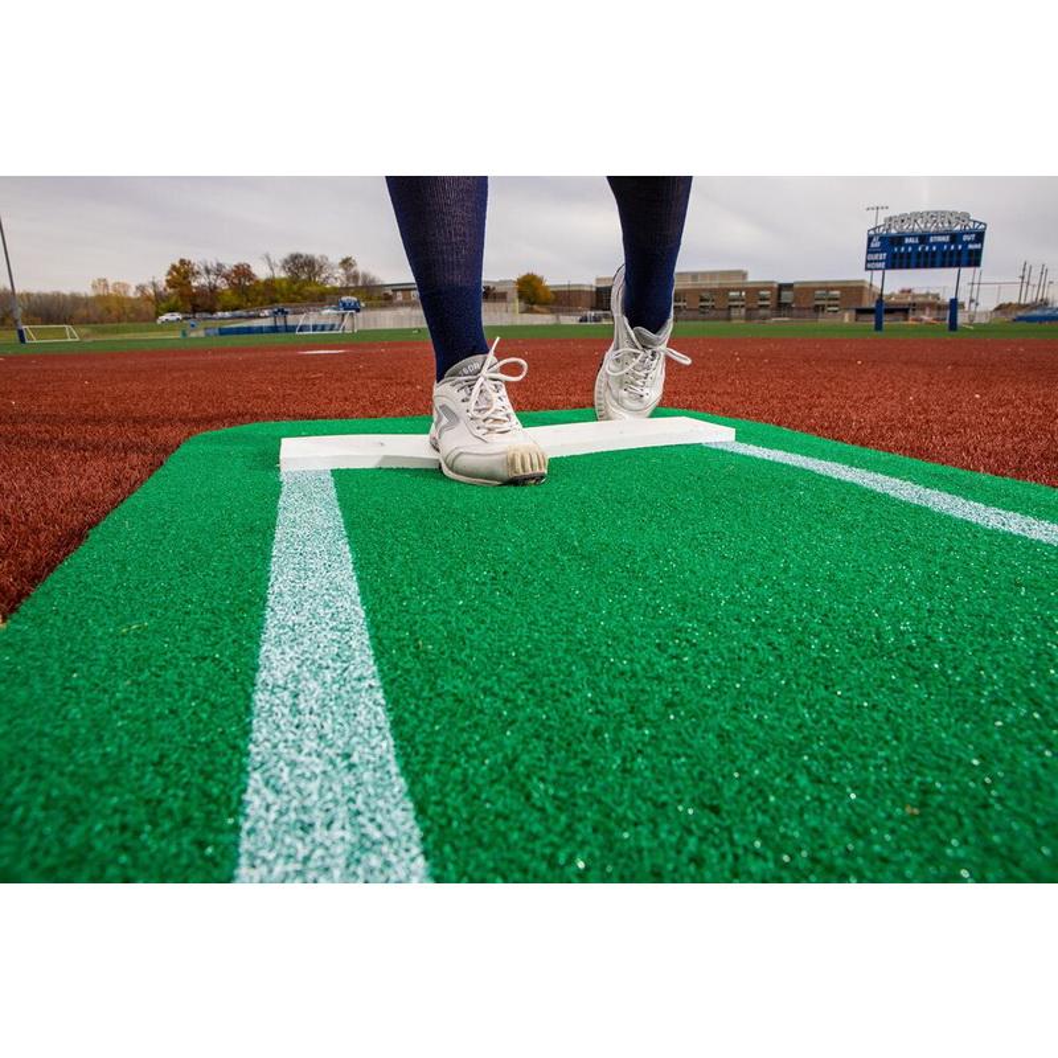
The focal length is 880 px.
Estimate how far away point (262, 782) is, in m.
0.507
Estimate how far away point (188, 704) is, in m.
0.553
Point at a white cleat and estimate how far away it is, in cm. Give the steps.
Position in the image: (632, 365)
Edges: (623, 266), (628, 418)
Apparent span = sqrt((628 - 623)^2 + (418 - 266)^2) = 152 px
True span: about 22.1 cm
Depth = focal length * true span / apparent span = 880 * 22.1 / 152 = 127.9 cm
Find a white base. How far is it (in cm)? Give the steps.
Position in the image: (545, 435)
Edges: (279, 455), (732, 431)
Apparent span = sqrt((732 - 279)^2 + (455 - 431)^2) = 454 px
True span: about 57.6 cm
Depth = focal length * true span / apparent span = 880 * 57.6 / 454 = 111.6 cm
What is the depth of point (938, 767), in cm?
51.3
